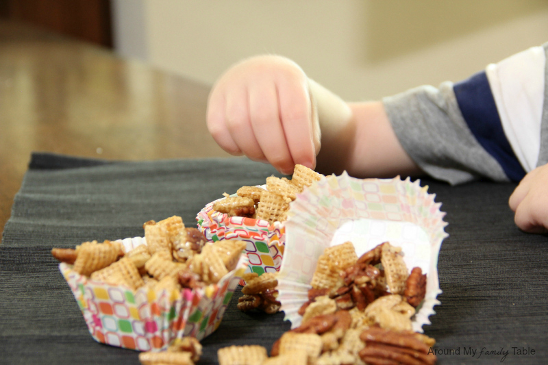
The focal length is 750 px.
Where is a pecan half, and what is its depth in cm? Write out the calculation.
Position in the image: (415, 287)
Edge pixels: (413, 306), (418, 267)
Size in the image = sqrt((418 - 413)**2 + (306 - 267)**2) = 39 px
Physical size ~ 1.6 cm
Depth = focal length * physical size / size in the image = 750 * 1.6 / 39 = 30.8 cm
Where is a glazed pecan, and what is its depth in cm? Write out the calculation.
Position in the image: (317, 324)
Edge pixels: (292, 331), (338, 318)
Size in the image = sqrt((338 - 292)**2 + (331 - 318)**2) = 48 px
Physical size ~ 1.8 cm
Depth = focal length * physical size / size in the image = 750 * 1.8 / 48 = 28.1 cm
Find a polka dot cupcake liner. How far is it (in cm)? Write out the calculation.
Position in the image: (149, 308)
Edge pixels: (81, 309), (226, 307)
Size in the image = sqrt((226 - 81)**2 + (309 - 307)**2) = 145 px
Physical size ~ 5.7 cm
Depth = focal length * physical size / size in the image = 750 * 5.7 / 145 = 29.5 cm
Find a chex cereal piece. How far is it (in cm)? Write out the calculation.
Position in the image: (120, 274)
Edge pixels: (92, 273), (140, 275)
Size in the image = sqrt((140 - 92)**2 + (275 - 273)**2) = 48 px
Physical size ~ 2.0 cm
Depth = focal length * physical size / size in the image = 750 * 2.0 / 48 = 31.2 cm
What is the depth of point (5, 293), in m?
0.345
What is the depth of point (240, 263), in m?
0.308
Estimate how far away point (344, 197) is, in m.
0.340
